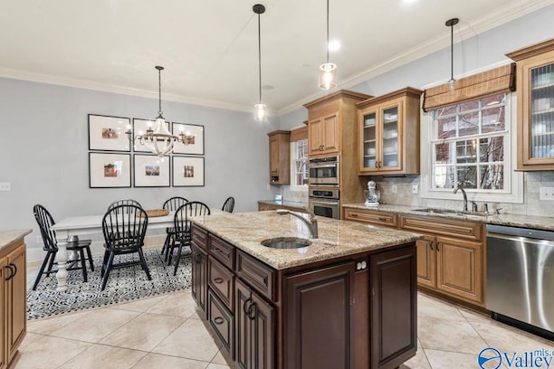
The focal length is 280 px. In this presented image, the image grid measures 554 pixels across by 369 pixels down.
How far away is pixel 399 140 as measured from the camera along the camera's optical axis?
11.2ft

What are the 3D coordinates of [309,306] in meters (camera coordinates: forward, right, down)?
(1.29, 0.15, 0.57)

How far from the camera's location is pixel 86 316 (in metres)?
2.58

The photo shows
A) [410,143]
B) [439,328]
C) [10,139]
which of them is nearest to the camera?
[439,328]

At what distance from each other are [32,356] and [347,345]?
221 cm

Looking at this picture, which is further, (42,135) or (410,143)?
(42,135)

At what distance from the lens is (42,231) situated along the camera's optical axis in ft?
10.4

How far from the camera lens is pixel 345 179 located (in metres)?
3.86

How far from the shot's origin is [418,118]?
11.4ft

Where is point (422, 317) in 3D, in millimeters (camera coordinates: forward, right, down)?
(2476, 1312, 1206)

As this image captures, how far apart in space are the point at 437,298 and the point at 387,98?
2400 mm

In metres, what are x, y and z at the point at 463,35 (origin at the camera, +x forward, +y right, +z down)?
(3.03, 2.05, -1.63)

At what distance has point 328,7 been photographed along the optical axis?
101 inches

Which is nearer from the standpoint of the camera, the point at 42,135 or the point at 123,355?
the point at 123,355

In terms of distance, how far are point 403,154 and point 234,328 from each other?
2759mm

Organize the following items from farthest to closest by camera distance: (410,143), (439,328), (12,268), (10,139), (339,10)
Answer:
(10,139) → (410,143) → (339,10) → (439,328) → (12,268)

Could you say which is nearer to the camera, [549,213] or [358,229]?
[358,229]

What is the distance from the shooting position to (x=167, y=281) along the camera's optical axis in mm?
3396

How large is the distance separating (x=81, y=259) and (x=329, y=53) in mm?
4020

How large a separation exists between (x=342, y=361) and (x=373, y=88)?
376cm

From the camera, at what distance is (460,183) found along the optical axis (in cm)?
317

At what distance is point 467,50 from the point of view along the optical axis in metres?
3.03

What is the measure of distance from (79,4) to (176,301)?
301cm
